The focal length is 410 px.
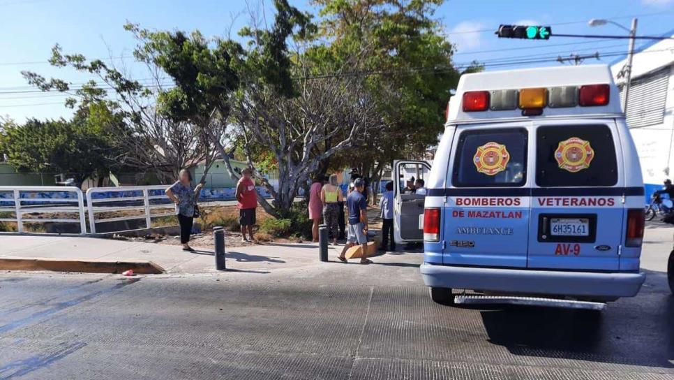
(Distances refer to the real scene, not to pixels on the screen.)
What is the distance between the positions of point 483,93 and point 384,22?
41.6ft

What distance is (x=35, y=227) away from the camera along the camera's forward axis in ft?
36.8

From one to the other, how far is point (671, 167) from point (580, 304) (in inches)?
611

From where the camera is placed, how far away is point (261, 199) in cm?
1224

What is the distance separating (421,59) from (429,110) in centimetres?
228

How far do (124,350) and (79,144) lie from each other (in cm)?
3341

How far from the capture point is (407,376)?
352 cm

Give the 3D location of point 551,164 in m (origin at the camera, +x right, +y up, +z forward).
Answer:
(2.10, 0.25, 3.98)

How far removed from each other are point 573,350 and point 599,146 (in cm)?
200

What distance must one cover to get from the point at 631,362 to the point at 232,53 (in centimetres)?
1043

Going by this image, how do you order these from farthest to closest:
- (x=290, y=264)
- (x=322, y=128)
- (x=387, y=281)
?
(x=322, y=128)
(x=290, y=264)
(x=387, y=281)

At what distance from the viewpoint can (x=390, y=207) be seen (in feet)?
29.1

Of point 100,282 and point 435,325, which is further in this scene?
point 100,282

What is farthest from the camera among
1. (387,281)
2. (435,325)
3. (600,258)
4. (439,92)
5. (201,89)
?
(439,92)

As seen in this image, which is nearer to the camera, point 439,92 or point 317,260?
point 317,260

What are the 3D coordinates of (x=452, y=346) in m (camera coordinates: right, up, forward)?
(1.17, -1.58, 4.13)

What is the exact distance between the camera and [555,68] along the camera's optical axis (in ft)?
13.6

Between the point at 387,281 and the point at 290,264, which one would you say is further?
the point at 290,264

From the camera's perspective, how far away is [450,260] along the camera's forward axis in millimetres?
4219

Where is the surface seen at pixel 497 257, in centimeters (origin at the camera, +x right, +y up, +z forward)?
(161, -68, 410)

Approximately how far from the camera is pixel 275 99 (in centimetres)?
1216

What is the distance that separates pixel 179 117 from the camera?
1119 centimetres

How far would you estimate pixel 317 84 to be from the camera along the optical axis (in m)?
13.0
